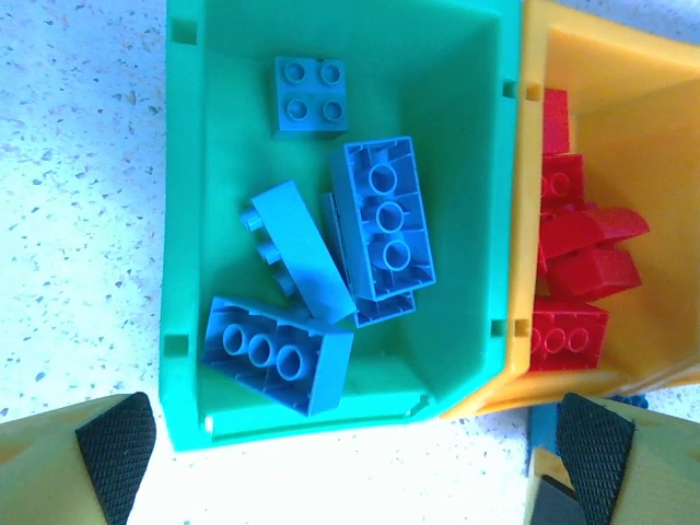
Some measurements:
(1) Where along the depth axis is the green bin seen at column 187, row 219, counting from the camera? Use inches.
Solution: 4.8
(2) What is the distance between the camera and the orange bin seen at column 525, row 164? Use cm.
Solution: 15.6
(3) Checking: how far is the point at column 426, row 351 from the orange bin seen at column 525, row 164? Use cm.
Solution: 8.9
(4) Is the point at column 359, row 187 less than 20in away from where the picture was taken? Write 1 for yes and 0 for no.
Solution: 1
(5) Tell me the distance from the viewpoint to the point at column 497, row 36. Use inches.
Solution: 6.1
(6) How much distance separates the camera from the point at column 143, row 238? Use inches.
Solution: 7.4
